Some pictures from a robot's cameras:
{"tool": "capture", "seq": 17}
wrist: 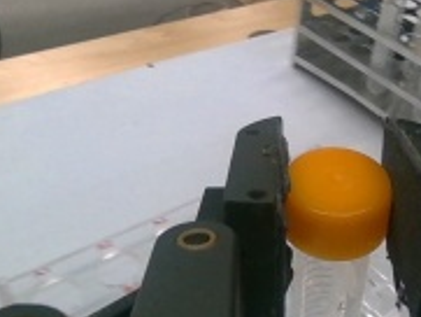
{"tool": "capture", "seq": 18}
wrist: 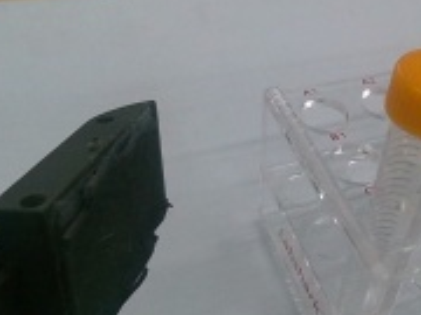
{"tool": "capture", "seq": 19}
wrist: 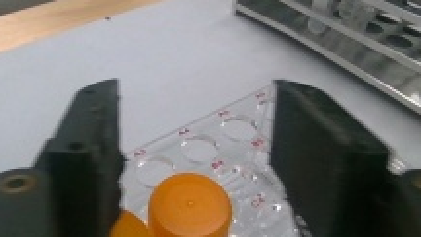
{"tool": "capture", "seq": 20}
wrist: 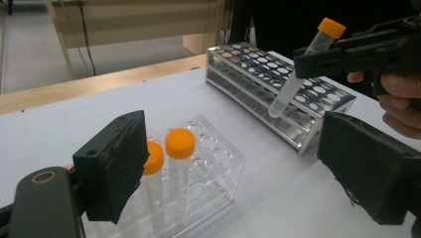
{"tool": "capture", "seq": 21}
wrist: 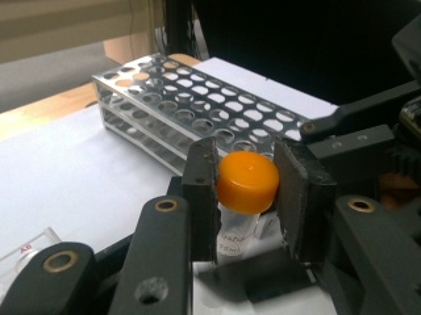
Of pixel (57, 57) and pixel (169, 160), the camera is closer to pixel (169, 160).
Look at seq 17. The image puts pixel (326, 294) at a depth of ninety-five millimetres.
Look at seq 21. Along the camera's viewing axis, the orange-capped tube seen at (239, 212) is ninety-five millimetres out.
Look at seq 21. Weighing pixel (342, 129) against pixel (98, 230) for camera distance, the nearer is pixel (342, 129).
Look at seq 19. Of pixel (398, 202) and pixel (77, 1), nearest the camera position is pixel (398, 202).
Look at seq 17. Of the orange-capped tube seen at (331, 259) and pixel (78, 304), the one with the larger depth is pixel (78, 304).
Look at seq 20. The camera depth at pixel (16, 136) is two hundred ninety-two millimetres.
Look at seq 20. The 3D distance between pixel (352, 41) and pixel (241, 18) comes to one thousand four hundred six millimetres.
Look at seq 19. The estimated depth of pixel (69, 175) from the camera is seventy-two millimetres.
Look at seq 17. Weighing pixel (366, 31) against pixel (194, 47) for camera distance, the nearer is pixel (366, 31).
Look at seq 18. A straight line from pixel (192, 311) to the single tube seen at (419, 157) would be one hundred twenty millimetres long.
